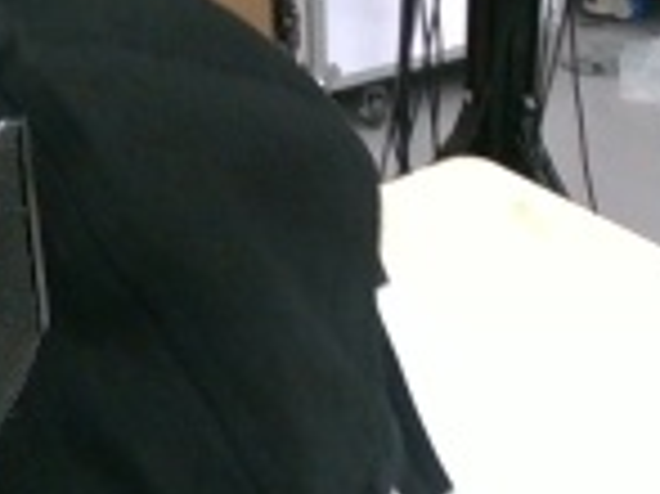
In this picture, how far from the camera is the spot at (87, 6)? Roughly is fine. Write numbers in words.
Eighteen centimetres.
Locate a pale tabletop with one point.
(635, 357)
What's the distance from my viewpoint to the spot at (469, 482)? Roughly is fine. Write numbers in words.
Forty-two centimetres.
